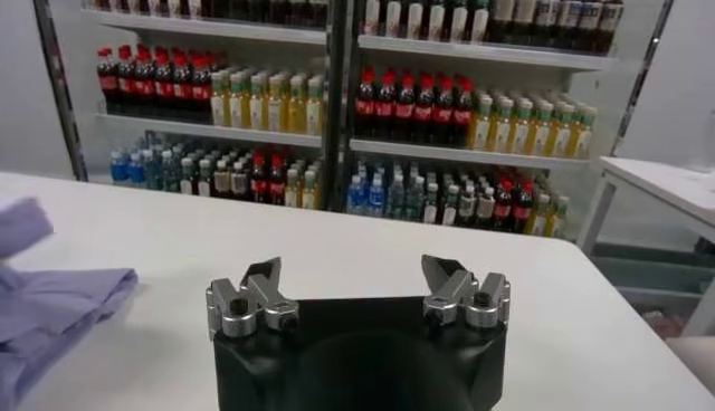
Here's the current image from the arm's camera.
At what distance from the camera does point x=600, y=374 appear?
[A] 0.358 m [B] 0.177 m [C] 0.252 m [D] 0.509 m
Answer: [A]
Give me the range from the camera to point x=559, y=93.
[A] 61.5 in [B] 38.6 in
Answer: [A]
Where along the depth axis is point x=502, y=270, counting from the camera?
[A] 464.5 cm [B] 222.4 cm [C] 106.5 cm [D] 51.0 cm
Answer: [D]
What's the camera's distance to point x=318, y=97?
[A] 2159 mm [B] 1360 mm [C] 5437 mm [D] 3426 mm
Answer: [B]
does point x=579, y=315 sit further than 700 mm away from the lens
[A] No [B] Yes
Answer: [A]
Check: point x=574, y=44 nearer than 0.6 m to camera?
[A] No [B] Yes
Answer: [A]
